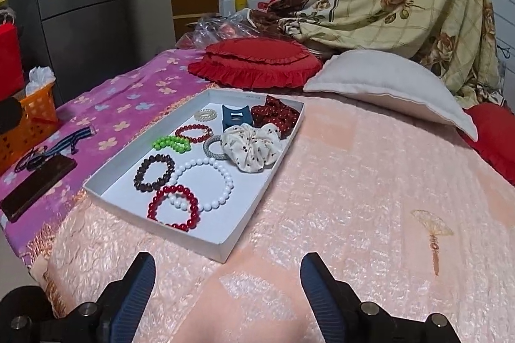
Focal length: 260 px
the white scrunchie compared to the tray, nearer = The tray.
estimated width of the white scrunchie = 7.8 centimeters.
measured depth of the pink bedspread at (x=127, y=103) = 58.9 centimeters.
